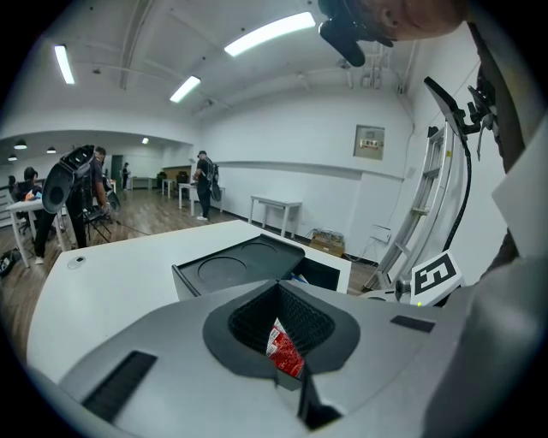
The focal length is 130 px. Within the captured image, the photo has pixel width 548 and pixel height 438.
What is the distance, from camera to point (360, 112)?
1587 millimetres

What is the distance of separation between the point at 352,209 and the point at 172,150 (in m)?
6.67

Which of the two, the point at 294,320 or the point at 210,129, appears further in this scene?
the point at 210,129

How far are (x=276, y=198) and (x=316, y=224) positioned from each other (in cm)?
87.6

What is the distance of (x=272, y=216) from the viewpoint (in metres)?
2.80

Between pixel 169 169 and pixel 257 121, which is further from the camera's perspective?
pixel 169 169

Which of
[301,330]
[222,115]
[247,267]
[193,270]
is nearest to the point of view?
[301,330]

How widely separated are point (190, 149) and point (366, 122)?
16.422ft

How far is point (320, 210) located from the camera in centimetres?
229.0

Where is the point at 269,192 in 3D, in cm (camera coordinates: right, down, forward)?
(-15.3, -54.0, 276.3)

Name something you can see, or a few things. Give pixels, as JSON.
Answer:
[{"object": "red packet", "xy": [288, 352]}]

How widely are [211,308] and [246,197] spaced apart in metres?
3.16

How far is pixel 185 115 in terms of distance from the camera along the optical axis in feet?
9.61

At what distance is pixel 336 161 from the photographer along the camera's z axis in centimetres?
196.5

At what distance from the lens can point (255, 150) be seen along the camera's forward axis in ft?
8.85

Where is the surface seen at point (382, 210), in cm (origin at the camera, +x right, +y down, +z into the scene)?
(167.7, -12.4, 172.3)

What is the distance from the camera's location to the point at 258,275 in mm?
208

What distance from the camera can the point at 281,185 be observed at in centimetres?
259.7
